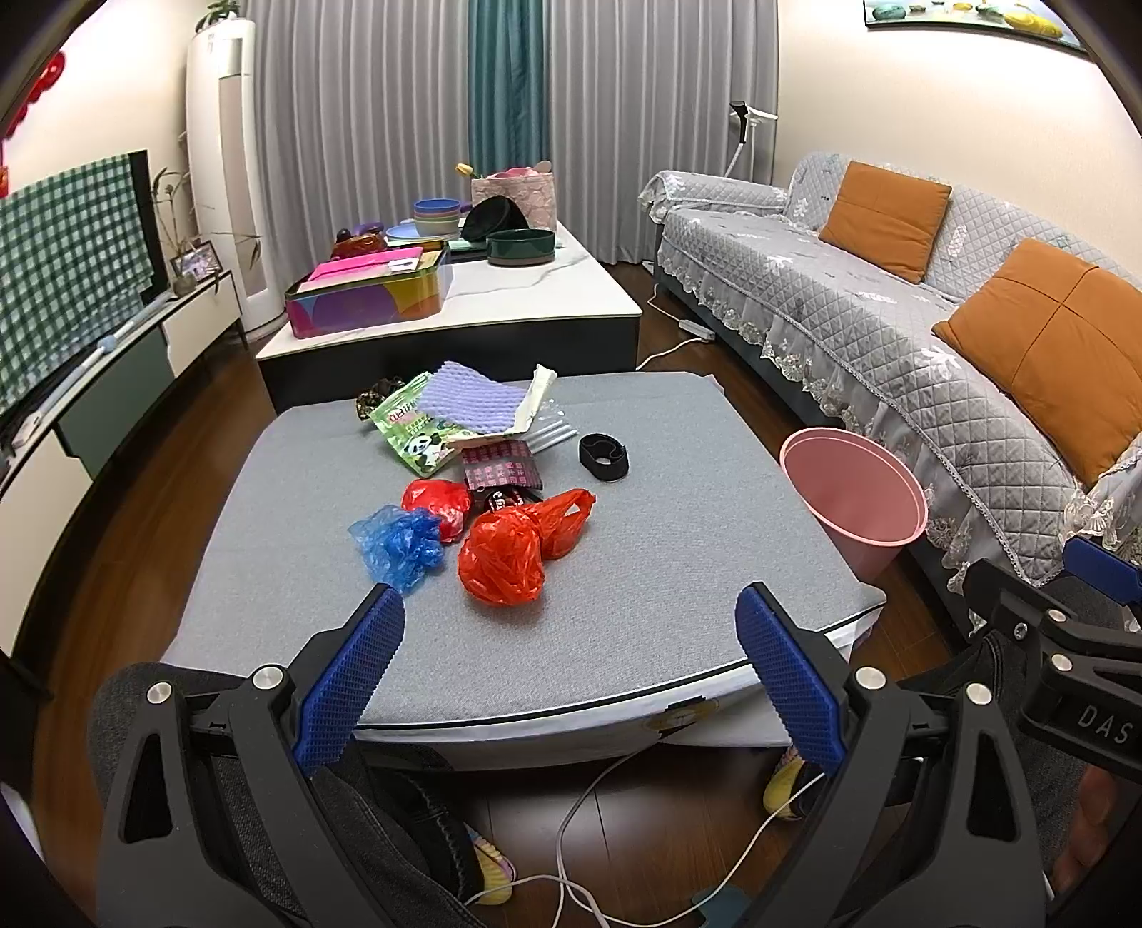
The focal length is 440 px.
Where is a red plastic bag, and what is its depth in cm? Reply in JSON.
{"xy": [505, 549], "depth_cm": 30.6}
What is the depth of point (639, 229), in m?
2.178
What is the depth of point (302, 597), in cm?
34.2
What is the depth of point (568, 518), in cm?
38.9
